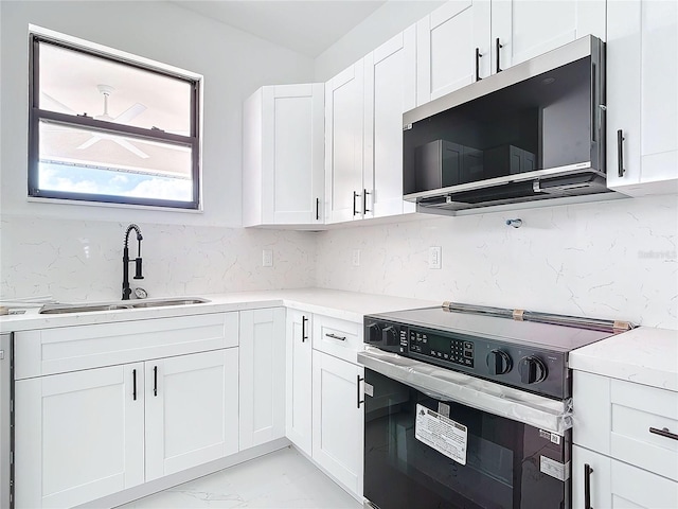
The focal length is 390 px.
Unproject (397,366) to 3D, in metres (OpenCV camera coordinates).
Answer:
(0.22, 0.42, 1.46)

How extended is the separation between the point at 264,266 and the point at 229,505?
1.50 m

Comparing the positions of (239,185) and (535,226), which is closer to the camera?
(535,226)

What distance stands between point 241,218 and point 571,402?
7.49 feet

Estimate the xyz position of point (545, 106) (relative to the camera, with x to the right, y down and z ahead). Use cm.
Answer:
(67, -48, 126)

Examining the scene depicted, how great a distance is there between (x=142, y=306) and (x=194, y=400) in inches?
26.0

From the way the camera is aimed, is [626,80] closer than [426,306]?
Yes

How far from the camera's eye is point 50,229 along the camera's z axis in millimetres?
2084

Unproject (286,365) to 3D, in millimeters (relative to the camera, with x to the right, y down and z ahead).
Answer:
(-308, 650, 2271)

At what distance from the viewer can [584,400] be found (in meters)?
1.00

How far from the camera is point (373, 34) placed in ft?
8.66

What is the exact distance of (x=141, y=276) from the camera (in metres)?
2.25

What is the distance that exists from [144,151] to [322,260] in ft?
4.73

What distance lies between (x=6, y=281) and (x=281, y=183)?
154cm

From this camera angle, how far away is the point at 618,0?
1.17 meters

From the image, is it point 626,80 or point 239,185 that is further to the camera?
point 239,185

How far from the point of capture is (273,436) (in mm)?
2238

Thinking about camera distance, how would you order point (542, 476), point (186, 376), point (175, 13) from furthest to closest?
point (175, 13) → point (186, 376) → point (542, 476)

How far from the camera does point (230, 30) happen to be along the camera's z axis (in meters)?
2.75

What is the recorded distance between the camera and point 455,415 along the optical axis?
126cm

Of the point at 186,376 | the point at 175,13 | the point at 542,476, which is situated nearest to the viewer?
the point at 542,476

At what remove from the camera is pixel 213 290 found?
2629 millimetres

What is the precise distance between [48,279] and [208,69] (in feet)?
5.43
